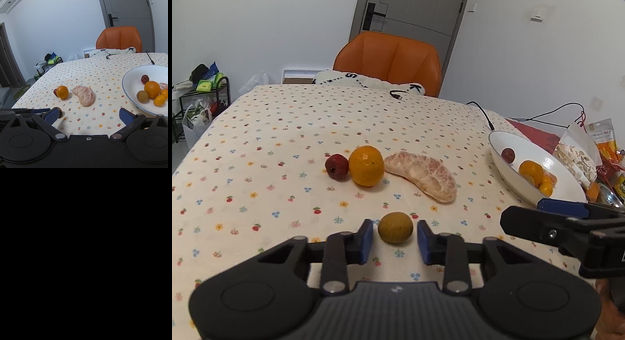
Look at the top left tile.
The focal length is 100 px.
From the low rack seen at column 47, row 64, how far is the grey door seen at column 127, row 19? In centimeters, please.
Roughly 177 cm.
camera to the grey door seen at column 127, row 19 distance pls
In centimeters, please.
Roughly 124 cm.
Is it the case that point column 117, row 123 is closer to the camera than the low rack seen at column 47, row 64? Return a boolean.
True
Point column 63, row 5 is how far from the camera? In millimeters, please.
Roughly 1355 mm.
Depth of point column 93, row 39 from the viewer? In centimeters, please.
Roughly 163 cm.
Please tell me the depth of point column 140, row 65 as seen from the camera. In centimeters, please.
Roughly 34 cm.
